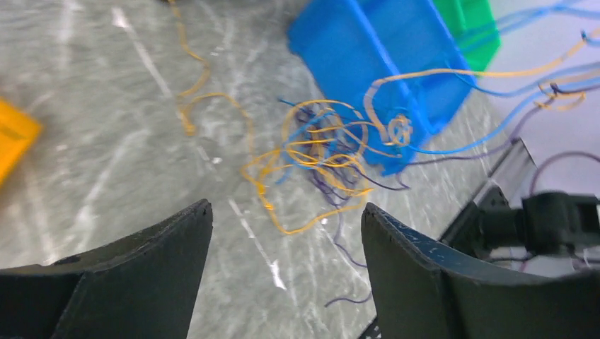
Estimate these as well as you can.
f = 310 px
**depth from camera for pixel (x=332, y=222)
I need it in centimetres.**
36.8 cm

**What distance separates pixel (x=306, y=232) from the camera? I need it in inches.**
13.6 in

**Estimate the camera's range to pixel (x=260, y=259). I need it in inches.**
12.3 in

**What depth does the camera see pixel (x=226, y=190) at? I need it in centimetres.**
31.0 cm

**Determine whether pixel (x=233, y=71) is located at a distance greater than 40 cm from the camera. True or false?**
false

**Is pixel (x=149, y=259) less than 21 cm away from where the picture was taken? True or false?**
true

